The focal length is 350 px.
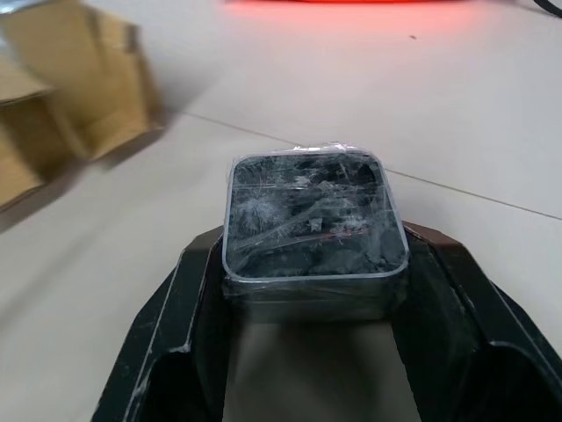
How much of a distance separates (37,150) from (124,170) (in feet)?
0.093

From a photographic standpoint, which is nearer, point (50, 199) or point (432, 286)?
point (432, 286)

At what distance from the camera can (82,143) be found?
119 millimetres

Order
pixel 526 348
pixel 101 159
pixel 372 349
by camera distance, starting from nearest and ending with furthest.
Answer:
pixel 526 348
pixel 372 349
pixel 101 159

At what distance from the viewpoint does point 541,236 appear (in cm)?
10.6

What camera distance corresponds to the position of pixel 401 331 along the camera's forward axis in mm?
78

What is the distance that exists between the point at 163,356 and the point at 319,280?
0.105ft

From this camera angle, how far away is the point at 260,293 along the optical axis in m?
0.075

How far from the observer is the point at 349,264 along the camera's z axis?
0.073 metres

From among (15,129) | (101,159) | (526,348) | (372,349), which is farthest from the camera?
(101,159)

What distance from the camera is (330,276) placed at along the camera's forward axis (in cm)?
7.1

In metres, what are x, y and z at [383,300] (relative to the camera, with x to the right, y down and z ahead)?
(0.024, 0.020, 0.077)

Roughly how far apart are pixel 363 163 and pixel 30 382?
3.82 inches

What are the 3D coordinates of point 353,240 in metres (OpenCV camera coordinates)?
(0.017, 0.007, 0.076)

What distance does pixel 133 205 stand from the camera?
11.9cm

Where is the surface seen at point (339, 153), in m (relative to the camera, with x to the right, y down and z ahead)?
(0.017, -0.015, 0.093)

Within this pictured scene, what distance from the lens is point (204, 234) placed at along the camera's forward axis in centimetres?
8.5

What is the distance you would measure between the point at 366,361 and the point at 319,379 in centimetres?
1.2

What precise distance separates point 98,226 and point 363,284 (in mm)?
88

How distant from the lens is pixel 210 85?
0.170 metres

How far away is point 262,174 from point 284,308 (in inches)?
1.35

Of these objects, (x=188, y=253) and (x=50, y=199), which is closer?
(x=188, y=253)

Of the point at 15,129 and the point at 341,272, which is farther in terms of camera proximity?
the point at 15,129
